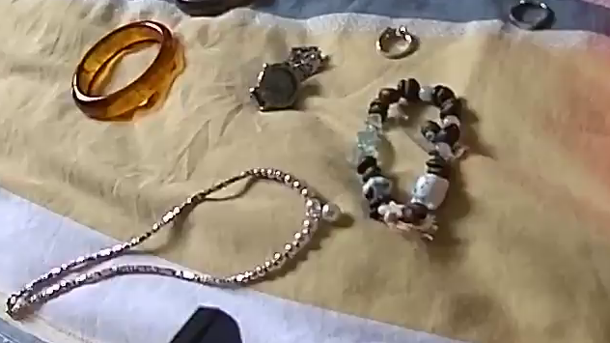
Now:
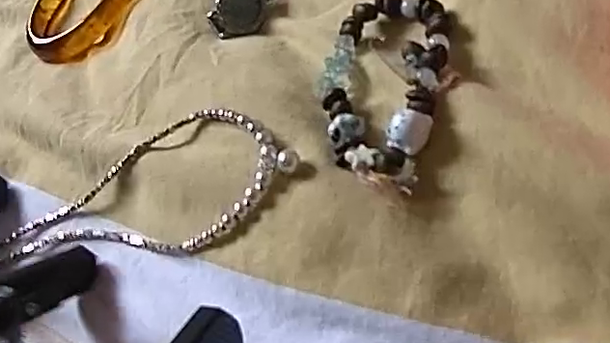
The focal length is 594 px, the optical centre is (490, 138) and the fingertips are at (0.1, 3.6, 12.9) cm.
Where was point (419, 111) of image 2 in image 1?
[438, 175]
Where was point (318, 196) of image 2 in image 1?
[355, 241]
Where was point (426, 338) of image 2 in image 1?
out of view
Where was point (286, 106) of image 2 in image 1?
[325, 170]
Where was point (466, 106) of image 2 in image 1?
[475, 173]
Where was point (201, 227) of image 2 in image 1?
[254, 264]
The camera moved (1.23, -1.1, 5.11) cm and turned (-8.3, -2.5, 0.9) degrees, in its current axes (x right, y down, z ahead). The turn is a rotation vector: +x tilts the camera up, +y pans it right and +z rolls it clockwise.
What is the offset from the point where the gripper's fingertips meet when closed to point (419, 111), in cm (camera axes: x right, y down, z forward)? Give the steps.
Match in image 1: (438, 175)
Lens distortion: small
Without the rotation = (438, 175) rotated by (8.3, 2.5, -0.9) degrees = (464, 89)
Shift in x = 464 - 419 = 45 px
Pixels from centre = 464 - 490 = -26 px
Depth = (focal length · move right - pixels from centre · move ahead) / shift = (594 · 1.23 - (-26) · 5.11) / 45 = (730.62 - (-132.86)) / 45 = 863.48 / 45 = 19.2 cm
Right of the camera = (x - centre x) · depth / focal length = (419 - 490) · 19.2 / 594 = -2.3 cm
Down from the camera = (y - centre y) · depth / focal length = (111 - 138) · 19.2 / 594 = -0.9 cm
Offset = (right, down, depth) - fingertips = (-2.3, -0.9, 19.2) - (0.1, 3.6, 12.9) = (-2.4, -4.5, 6.3) cm
Between the fingers? no
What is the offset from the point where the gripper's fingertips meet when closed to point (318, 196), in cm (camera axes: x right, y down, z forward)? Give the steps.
Match in image 1: (355, 241)
Lens distortion: small
Without the rotation = (355, 241) rotated by (8.3, 2.5, -0.9) degrees = (385, 155)
Shift in x = 385 - 318 = 67 px
Pixels from centre = 385 - 490 = -105 px
Depth = (focal length · move right - pixels from centre · move ahead) / shift = (594 · 1.23 - (-105) · 5.11) / 67 = (730.62 - (-536.55)) / 67 = 1267.17 / 67 = 18.9 cm
Right of the camera ≈ -5.7 cm
Down from the camera ≈ 1.9 cm
Offset = (right, down, depth) - fingertips = (-5.7, 1.9, 18.9) - (0.1, 3.6, 12.9) = (-5.8, -1.7, 6.0) cm
Between the fingers? no
